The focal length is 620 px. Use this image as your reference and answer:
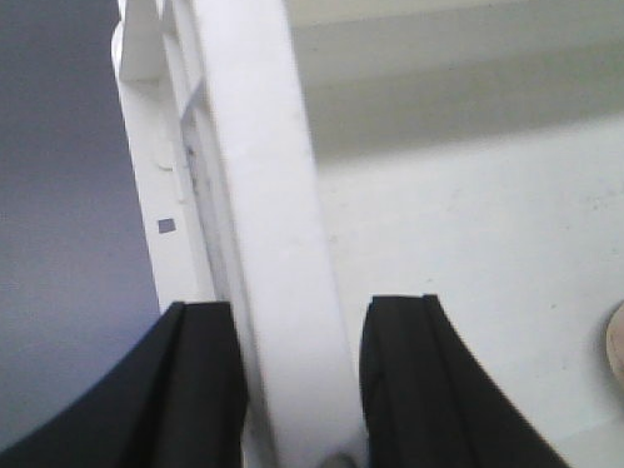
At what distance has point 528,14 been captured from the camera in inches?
14.48

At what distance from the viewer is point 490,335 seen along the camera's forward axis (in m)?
0.355

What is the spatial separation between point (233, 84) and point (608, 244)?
0.336 metres

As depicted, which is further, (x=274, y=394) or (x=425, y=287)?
(x=425, y=287)

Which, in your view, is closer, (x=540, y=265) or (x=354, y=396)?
(x=354, y=396)

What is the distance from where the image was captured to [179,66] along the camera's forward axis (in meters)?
0.150

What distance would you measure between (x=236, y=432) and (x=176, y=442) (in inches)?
0.52

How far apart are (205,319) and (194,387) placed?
1.7 centimetres

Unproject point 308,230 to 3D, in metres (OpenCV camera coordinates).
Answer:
(-0.001, 0.000, 0.097)

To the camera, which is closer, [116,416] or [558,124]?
[116,416]

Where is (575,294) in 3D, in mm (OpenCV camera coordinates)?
(151, 34, 362)

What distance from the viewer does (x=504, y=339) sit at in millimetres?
356

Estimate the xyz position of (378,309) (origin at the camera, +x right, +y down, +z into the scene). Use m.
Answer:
(0.011, 0.012, 0.100)

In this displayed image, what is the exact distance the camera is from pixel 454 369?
87 mm

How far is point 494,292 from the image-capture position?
0.355m

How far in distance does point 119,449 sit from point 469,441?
0.129 ft

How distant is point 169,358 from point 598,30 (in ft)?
1.265

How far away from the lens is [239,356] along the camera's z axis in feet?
0.321

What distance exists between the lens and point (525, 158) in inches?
14.54

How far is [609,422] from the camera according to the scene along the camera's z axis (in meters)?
0.359

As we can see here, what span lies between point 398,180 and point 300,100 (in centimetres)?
25.5
